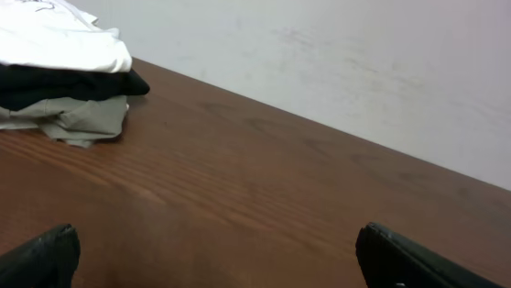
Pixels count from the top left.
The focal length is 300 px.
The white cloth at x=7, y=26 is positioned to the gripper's left.
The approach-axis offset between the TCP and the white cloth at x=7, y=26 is 24.9 centimeters.
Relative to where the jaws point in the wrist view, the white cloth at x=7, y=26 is 3.8 centimeters up.
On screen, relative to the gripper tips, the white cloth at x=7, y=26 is higher.
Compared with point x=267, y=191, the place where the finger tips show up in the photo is lower.
